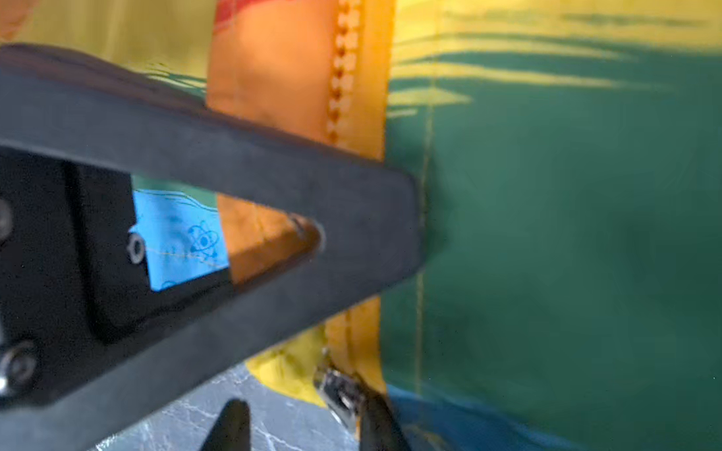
How far off is pixel (579, 78) from whoever took this picture? A rough figure will do. Roughly 66 mm
Pixel (599, 131): less than 200 mm from camera? Write 1 for yes and 0 for no. 1
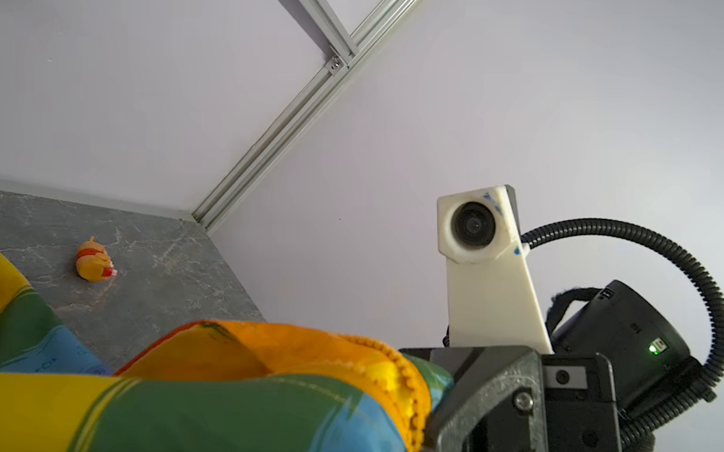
How far off is pixel (136, 172) from whoever took this picture? A rough figure will do. Roughly 616 mm
Pixel (30, 71): less than 200 mm from camera? Write 1 for yes and 0 for no. 0
